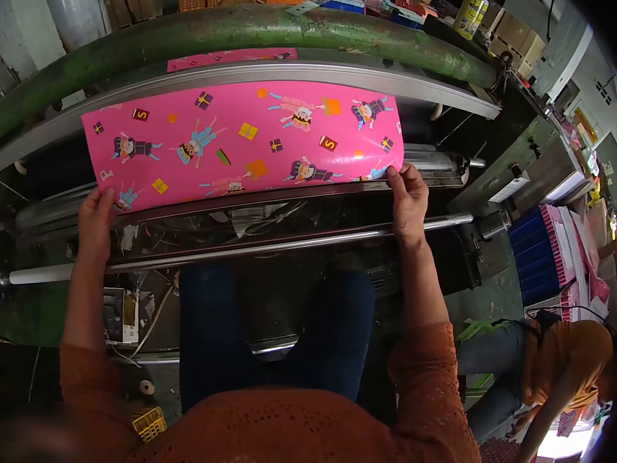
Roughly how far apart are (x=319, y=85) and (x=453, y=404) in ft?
1.442

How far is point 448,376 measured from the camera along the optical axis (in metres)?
0.259

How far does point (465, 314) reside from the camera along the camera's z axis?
4.212ft

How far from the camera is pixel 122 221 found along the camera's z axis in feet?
1.223

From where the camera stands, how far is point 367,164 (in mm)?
348

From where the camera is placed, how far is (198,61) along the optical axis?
641 millimetres

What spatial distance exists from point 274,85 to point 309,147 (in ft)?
0.313

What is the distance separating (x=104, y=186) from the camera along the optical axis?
0.271 meters

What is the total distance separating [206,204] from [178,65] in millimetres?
645

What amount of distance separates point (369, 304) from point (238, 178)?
40.5cm

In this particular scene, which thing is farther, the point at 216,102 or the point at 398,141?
the point at 398,141

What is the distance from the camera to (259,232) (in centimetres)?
102.5

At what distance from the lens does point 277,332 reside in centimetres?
91.0

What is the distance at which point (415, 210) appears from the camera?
0.342m

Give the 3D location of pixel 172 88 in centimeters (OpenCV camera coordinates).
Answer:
(-16.9, -19.0, 24.5)

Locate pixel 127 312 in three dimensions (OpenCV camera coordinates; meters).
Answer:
(-0.716, 0.330, 0.752)

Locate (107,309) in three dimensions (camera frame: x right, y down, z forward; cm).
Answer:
(-74.6, 29.4, 66.3)

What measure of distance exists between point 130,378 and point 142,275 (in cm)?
50.0

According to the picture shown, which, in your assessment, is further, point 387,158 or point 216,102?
point 387,158

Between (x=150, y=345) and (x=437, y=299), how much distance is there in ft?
3.442

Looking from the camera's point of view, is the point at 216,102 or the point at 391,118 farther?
the point at 391,118
